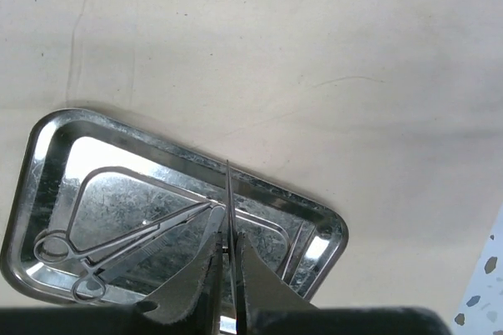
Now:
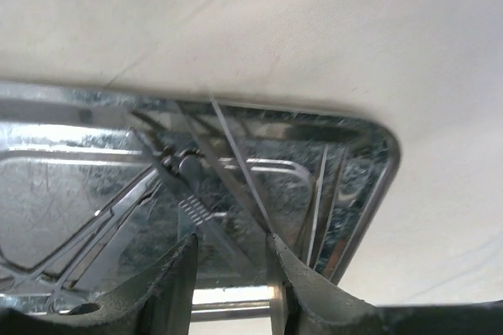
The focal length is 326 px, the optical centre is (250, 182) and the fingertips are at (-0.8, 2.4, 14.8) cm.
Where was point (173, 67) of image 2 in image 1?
[231, 149]
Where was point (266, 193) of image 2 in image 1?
[258, 242]
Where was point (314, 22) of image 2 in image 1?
[314, 147]
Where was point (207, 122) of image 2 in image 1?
[239, 185]
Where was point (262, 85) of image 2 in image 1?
[276, 173]
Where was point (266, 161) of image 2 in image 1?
[264, 220]
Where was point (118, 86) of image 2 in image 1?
[198, 150]
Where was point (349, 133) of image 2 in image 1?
[319, 216]
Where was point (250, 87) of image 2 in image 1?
[268, 172]
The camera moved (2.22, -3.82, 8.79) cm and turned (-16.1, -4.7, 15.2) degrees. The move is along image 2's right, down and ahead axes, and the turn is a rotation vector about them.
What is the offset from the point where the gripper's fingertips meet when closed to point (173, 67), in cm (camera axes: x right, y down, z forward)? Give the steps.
In image 1: (231, 149)
Lens distortion: small
Corrected for the turn = (231, 149) rotated by (16.1, 4.7, -15.2) degrees = (236, 56)
Disparity in x = 236 − 173 = 63 px
Pixels from centre = 236 − 250 = -14 px
Depth = (focal length × move right − pixels from centre × move ahead) ÷ disparity = (326 × 2.22 − (-14) × 8.79) ÷ 63 = (723.72 − (-123.06)) ÷ 63 = 846.78 ÷ 63 = 13.4 cm
Right of the camera = (x − centre x) × depth ÷ focal length = (173 − 250) × 13.4 ÷ 326 = -3.2 cm
Down from the camera = (y − centre y) × depth ÷ focal length = (67 − 182) × 13.4 ÷ 326 = -4.7 cm
From the fingertips = (right, down, depth) − fingertips = (-3.2, -4.7, 13.4) − (-0.8, 2.4, 14.8) = (-2.4, -7.1, -1.4) cm
Between the fingers? no
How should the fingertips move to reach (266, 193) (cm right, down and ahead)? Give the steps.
In image 1: (258, 242)
Lens distortion: small
Corrected for the turn = (258, 242) rotated by (16.1, 4.7, -15.2) degrees = (288, 143)
Disparity in y = 143 − 193 = -50 px
Pixels from centre = 143 − 182 = -39 px
Depth = (focal length × move down − pixels from centre × move ahead) ÷ disparity = (326 × (-3.82) − (-39) × 8.79) ÷ (-50) = (-1245.32 − (-342.81)) ÷ (-50) = -902.51 ÷ (-50) = 18.1 cm
Right of the camera = (x − centre x) × depth ÷ focal length = (266 − 250) × 18.1 ÷ 326 = 0.9 cm
Down from the camera = (y − centre y) × depth ÷ focal length = (193 − 182) × 18.1 ÷ 326 = 0.6 cm
From the fingertips = (right, down, depth) − fingertips = (0.9, 0.6, 18.1) − (-0.8, 2.4, 14.8) = (1.7, -1.8, 3.3) cm
Between the fingers? no
